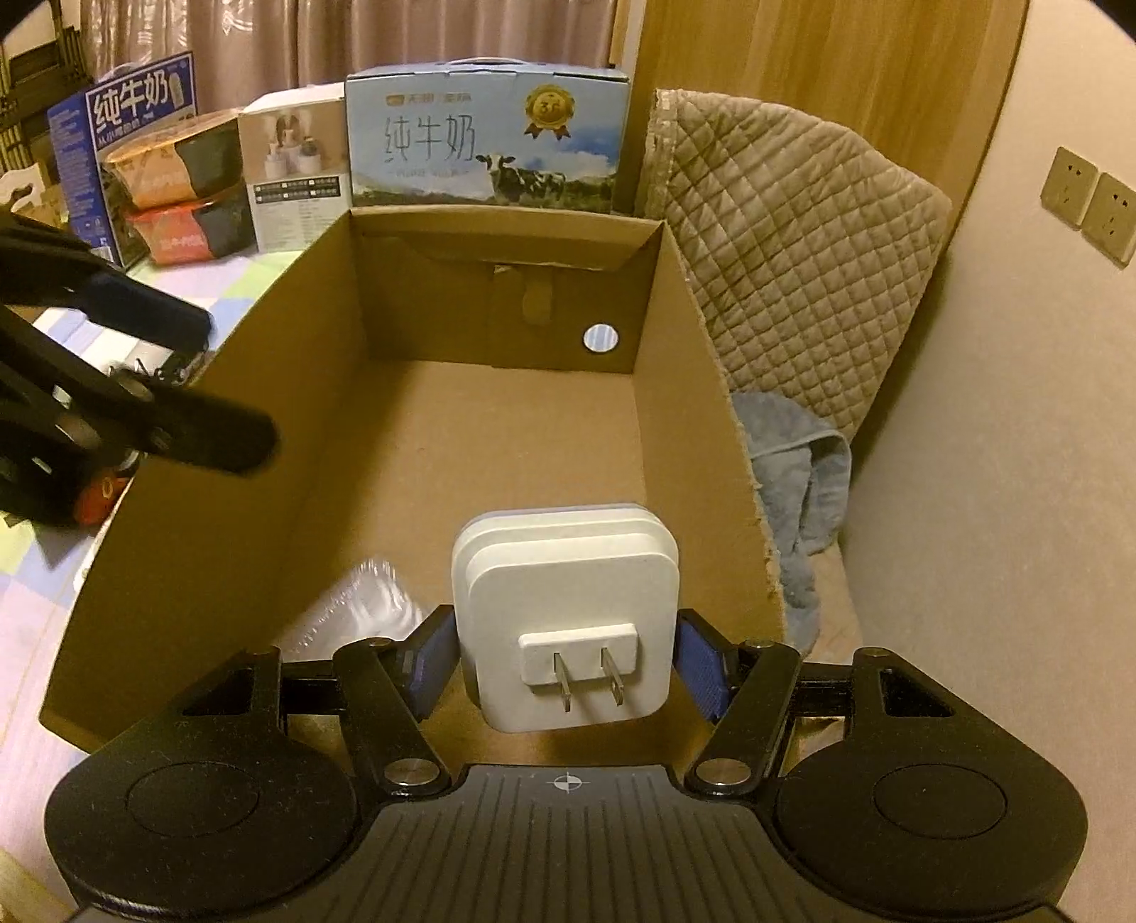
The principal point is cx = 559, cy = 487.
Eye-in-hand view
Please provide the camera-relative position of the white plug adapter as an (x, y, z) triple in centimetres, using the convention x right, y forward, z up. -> (0.0, 11.8, -2.5)
